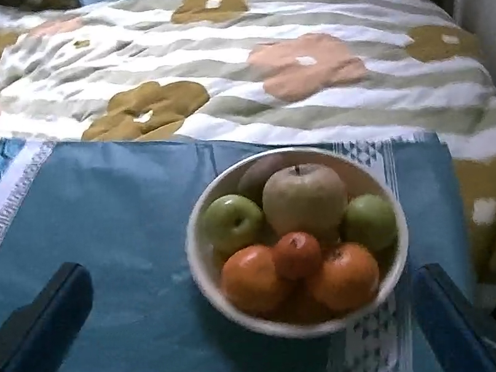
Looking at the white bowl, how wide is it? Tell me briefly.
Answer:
Maybe 19.9 centimeters.
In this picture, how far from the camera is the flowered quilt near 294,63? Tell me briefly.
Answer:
Estimated at 89.7 centimeters.
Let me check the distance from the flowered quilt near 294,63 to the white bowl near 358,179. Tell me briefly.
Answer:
My estimate is 58.1 centimeters.
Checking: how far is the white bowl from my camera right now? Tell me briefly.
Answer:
It's about 37.6 centimeters away.
